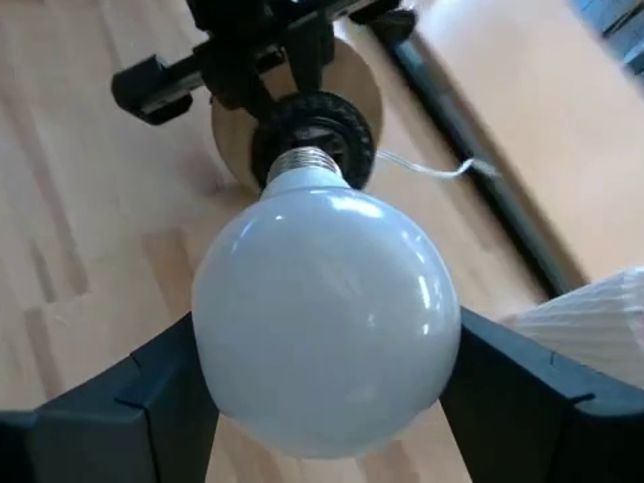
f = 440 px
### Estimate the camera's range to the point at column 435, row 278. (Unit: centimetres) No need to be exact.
about 8 centimetres

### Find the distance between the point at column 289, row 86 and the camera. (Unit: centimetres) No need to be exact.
about 26 centimetres

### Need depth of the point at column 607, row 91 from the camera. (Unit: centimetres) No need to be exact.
about 97 centimetres

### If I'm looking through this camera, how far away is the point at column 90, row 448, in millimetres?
about 43 millimetres

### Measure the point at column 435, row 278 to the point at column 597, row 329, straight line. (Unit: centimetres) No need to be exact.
about 35 centimetres

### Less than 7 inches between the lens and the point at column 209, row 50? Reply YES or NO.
NO

